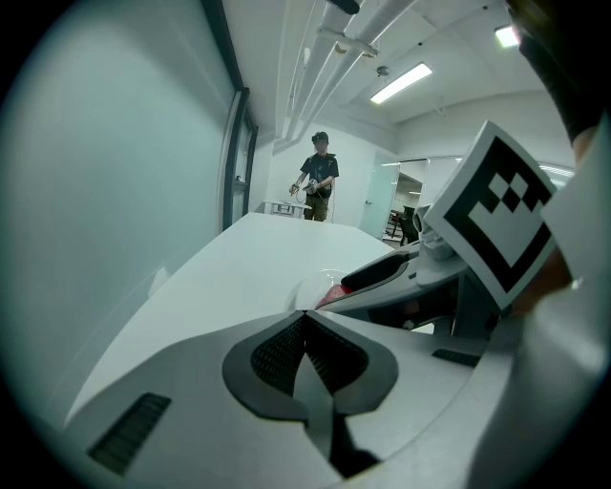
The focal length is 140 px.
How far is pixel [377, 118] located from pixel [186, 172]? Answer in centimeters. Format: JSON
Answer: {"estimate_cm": 425.0}
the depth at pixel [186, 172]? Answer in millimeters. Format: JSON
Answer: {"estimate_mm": 599}
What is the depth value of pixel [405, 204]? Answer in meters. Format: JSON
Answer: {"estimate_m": 3.498}
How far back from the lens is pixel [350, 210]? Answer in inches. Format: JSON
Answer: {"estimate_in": 136.6}
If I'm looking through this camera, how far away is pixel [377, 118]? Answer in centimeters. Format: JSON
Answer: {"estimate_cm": 273.9}
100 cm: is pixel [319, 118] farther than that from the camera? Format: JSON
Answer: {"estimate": true}
